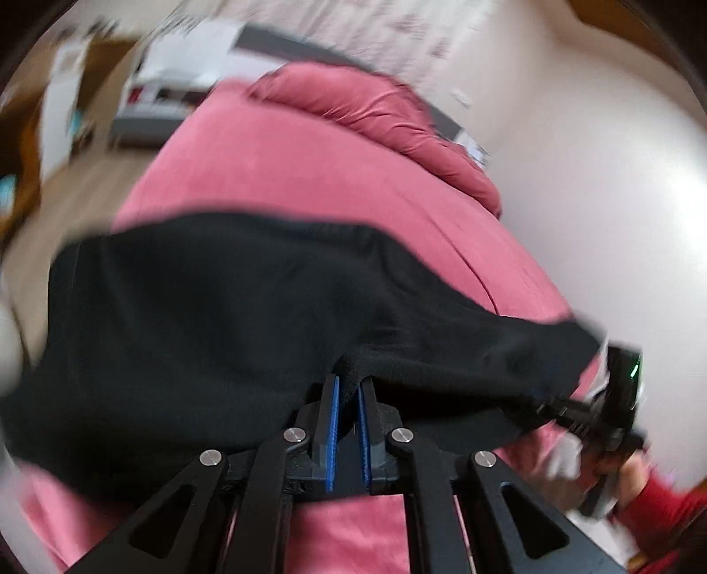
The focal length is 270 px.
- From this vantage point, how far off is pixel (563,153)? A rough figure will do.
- It's about 171cm away.
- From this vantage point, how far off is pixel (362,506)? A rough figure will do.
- It's about 15cm away.
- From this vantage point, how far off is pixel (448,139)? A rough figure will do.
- It's about 207cm away.
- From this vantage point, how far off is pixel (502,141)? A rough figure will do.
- It's about 230cm away.
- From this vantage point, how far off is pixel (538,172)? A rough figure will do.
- It's about 199cm away.
